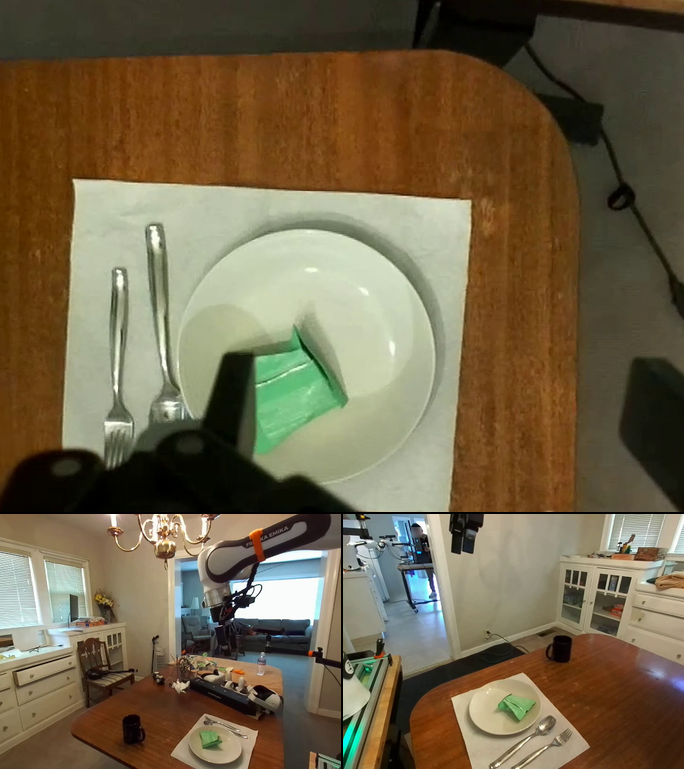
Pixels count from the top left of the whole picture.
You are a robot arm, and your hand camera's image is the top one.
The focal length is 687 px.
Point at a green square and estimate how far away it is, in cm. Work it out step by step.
Position in the image: (298, 392)
Edge pixels: (254, 361), (302, 426)
Apparent span = √((302 − 254)² + (426 − 361)²) = 81 px
True span ≈ 7.0 cm
Distance = focal length × true span ÷ apparent span = 687 × 7.0 ÷ 81 = 59.4 cm
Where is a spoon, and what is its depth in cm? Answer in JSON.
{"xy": [159, 313], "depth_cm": 60.8}
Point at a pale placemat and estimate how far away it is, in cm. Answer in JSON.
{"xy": [106, 230], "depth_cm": 61.2}
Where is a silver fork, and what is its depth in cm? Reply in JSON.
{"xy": [119, 349], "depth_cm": 61.7}
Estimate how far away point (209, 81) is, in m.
0.596
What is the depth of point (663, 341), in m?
1.356
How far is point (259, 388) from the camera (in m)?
0.578
